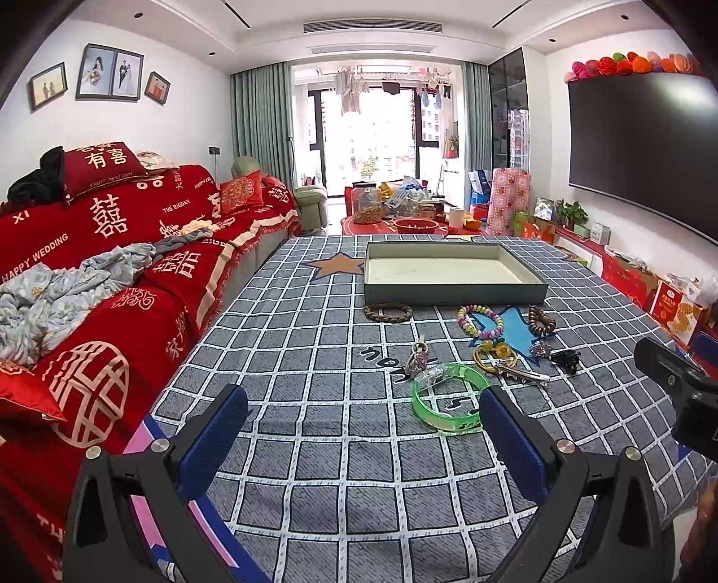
Input: How far is it from pixel x=442, y=437 over to pixel x=528, y=276 in cm?
Output: around 35.9 cm
Input: Give me the depth of pixel x=528, y=276. Use cm.
Output: around 42.7 cm
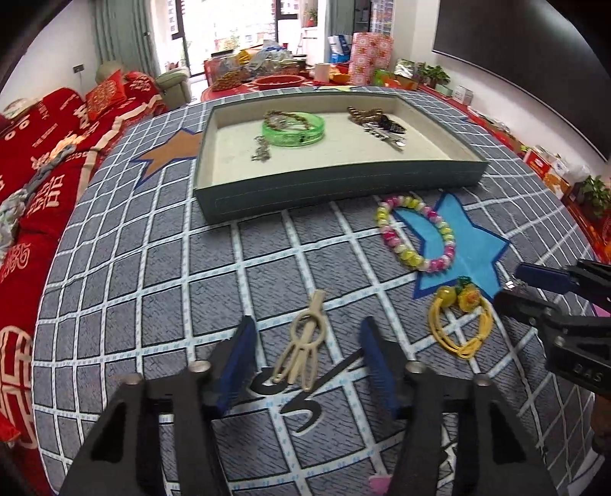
Input: How far is it from pixel x=225, y=333 over to pixel x=194, y=80 in cm?
Output: around 459.4 cm
Input: Give me the depth of pixel x=376, y=303. Use cm.
Output: around 13.4 cm
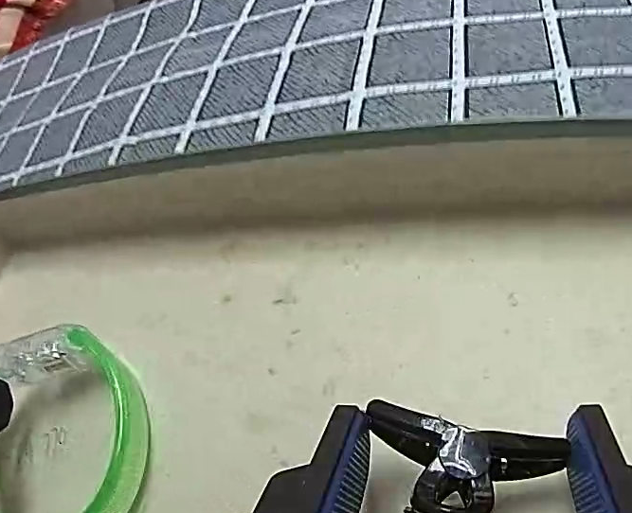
Input: How far is it from pixel x=370, y=366 over to pixel x=300, y=342 in cm?
Output: around 2.3 cm
Input: Give me the depth of pixel x=130, y=388. Use cm.
Output: around 16.9 cm
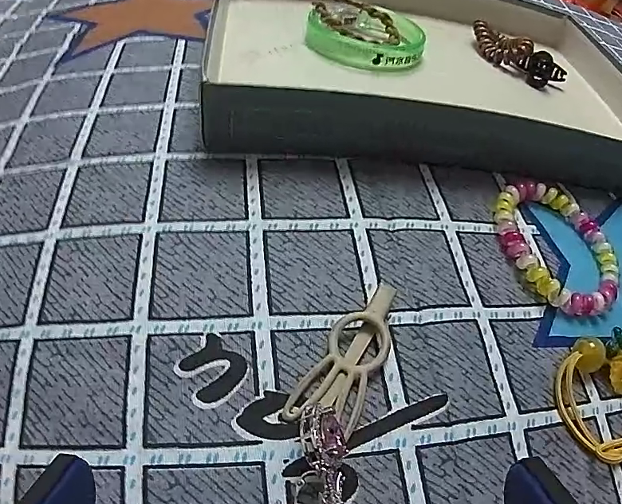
Input: How far is it from pixel x=299, y=100 over to pixel x=115, y=130 in cm?
Output: around 8.7 cm
Input: Give me the depth of pixel x=569, y=188. Use cm.
Output: around 23.4 cm
